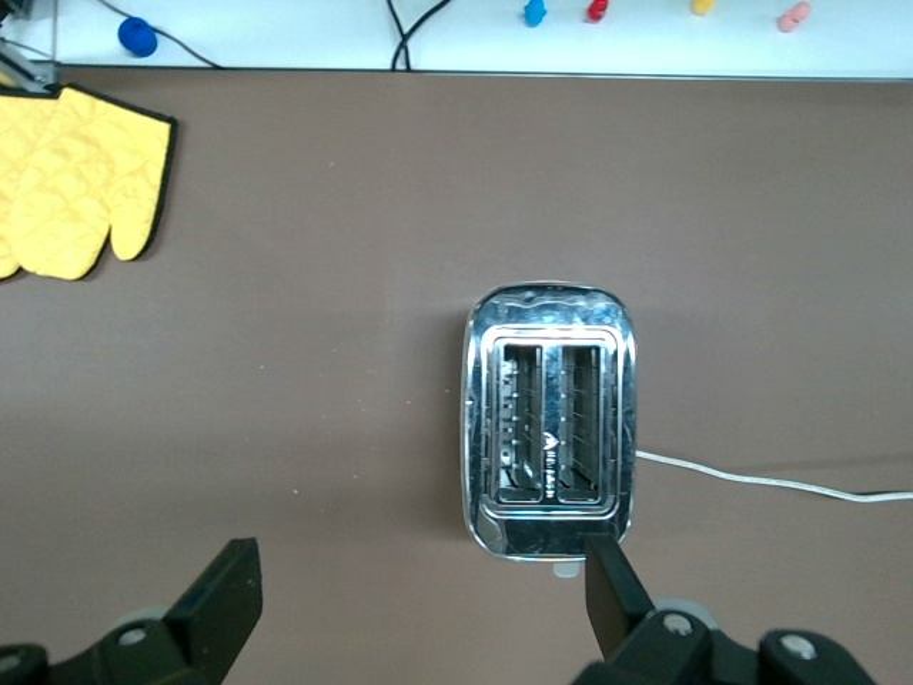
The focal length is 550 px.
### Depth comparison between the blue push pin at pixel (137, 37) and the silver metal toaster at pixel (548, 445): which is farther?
The blue push pin

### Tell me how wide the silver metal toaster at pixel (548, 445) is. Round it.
6 inches

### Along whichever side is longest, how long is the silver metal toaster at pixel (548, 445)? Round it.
10 inches

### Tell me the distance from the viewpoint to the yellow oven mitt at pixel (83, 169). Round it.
26 inches

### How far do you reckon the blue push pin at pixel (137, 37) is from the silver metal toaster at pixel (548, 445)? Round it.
27 inches

